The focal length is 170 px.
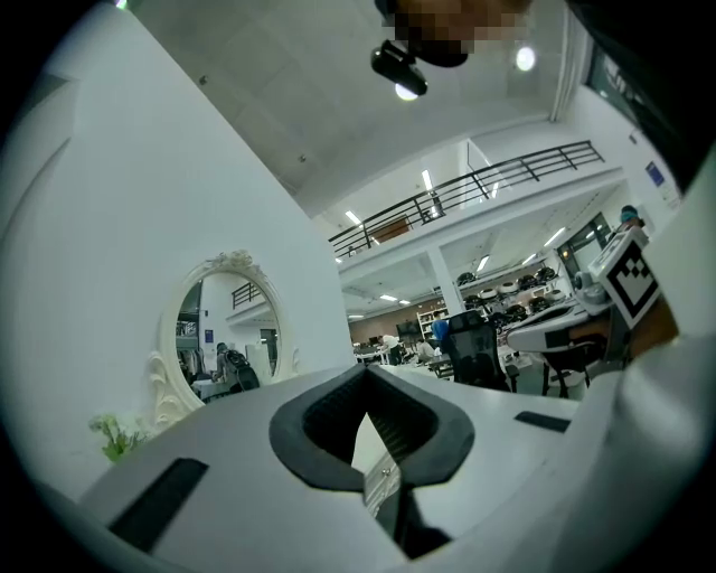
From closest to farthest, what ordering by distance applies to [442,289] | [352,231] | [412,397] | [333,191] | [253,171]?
[412,397] < [253,171] < [442,289] < [352,231] < [333,191]

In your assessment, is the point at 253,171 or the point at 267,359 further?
the point at 253,171

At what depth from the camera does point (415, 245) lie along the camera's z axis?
2959mm

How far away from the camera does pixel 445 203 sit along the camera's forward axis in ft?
10.446

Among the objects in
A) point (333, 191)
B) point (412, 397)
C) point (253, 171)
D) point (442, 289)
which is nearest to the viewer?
point (412, 397)

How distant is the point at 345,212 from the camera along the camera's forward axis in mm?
5159

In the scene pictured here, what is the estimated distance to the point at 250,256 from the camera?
26.23 inches

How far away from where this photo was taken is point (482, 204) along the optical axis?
7.894 feet

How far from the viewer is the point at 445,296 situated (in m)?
2.564

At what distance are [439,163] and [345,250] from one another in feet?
11.503

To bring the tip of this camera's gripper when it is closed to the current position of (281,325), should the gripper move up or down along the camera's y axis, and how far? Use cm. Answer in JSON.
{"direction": "down", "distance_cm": 13.6}

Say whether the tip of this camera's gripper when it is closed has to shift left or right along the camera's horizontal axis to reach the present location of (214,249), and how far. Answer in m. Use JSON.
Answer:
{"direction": "left", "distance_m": 0.595}

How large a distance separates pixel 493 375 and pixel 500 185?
11.367ft

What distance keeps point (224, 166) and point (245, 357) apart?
99.6 centimetres

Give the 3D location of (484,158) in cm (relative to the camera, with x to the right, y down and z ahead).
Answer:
(274.9, -283.1, 265.7)

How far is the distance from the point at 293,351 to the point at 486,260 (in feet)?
15.067

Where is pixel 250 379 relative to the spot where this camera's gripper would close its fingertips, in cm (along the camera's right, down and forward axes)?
(-45.7, 32.9, 45.3)

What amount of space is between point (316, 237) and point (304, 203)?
14.406 feet

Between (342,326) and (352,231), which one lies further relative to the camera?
(352,231)

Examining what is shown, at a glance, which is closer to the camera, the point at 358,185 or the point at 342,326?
the point at 342,326

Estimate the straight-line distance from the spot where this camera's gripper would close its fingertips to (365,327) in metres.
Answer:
6.336

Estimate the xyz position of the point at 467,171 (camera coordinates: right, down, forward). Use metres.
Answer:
(3.089, -3.325, 3.825)

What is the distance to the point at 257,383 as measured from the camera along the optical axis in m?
0.586

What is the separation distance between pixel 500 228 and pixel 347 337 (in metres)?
3.272

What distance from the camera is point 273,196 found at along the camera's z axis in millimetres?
995

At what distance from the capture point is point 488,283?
264.2cm

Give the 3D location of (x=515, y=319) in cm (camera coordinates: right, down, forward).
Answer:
(242.7, 51.9, 206.0)
